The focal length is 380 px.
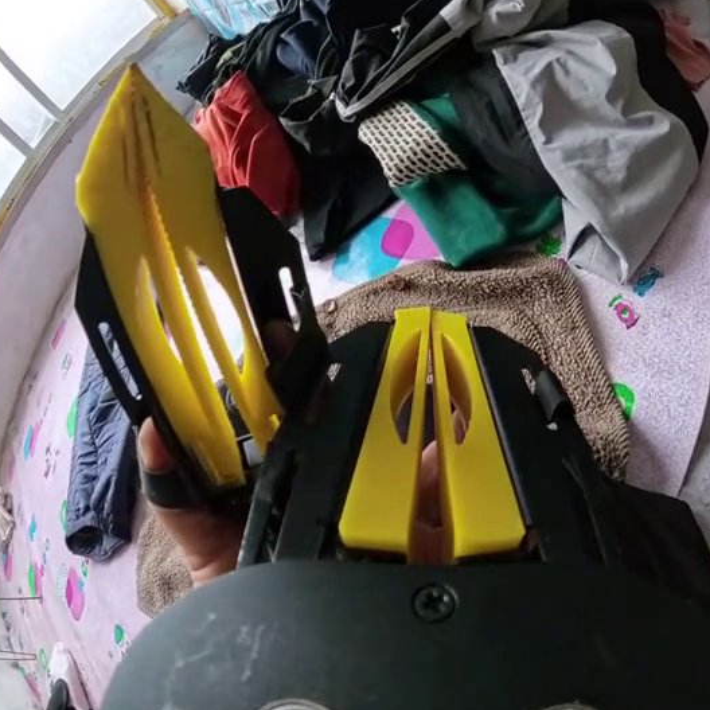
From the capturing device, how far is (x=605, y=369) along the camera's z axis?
0.383 meters

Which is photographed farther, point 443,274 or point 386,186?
point 386,186

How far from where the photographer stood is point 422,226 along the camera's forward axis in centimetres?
63.9

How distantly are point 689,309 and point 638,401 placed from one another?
0.144 metres

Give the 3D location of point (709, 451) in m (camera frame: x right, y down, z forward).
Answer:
(0.380, 0.123, 0.289)

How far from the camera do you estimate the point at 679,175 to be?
1.151ft

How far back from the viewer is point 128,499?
805 mm

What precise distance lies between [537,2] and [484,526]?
66.4 cm

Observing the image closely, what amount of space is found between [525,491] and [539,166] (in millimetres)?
488

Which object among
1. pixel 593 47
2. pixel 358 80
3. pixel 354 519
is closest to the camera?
pixel 354 519

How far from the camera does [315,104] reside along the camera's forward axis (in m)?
0.689

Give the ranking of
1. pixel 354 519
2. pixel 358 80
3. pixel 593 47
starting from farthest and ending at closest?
1. pixel 358 80
2. pixel 593 47
3. pixel 354 519

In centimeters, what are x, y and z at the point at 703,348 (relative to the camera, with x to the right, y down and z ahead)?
(40.8, 0.6, 32.0)

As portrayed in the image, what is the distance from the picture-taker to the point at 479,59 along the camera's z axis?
46.7 cm

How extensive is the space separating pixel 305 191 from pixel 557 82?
1.895 ft

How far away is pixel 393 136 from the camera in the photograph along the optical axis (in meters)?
0.538

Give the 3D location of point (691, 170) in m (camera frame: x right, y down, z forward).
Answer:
(0.477, -0.260, 0.351)

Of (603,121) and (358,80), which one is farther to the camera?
(358,80)

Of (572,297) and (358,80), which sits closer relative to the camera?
(572,297)

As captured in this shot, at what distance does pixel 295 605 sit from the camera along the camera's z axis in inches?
1.98

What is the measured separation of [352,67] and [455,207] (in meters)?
0.331

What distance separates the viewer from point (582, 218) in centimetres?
41.0

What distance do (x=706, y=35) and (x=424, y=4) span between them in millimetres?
717
